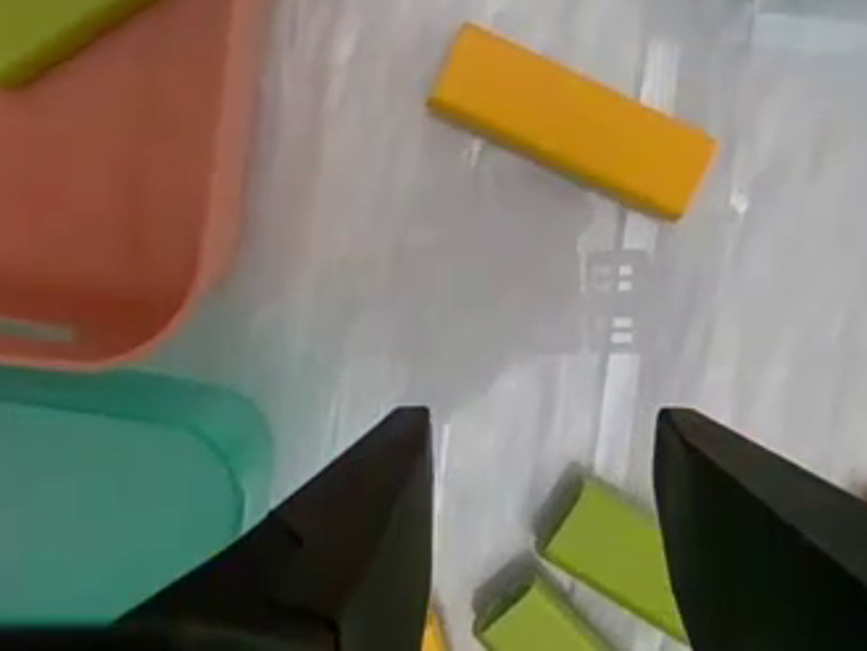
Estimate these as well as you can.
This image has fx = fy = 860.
- For the fingers to point straight at the teal tray at [96, 470], how much horizontal and vertical travel is needed? Measure in cm. Format: JSON Count right and down as positive.
- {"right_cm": -11.9, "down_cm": 8.2}
- In its own camera frame, must the tool tip rise or drop to point straight at the yellow-orange block at [507, 93]? Format: JSON
- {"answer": "up"}
- How far from the camera would you say the teal tray at [96, 470] is? Measure in cm. Format: JSON
- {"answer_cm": 26.0}
- fingers to the orange tray at [14, 233] how far
Measure in cm. Format: JSON
- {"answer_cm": 20.2}
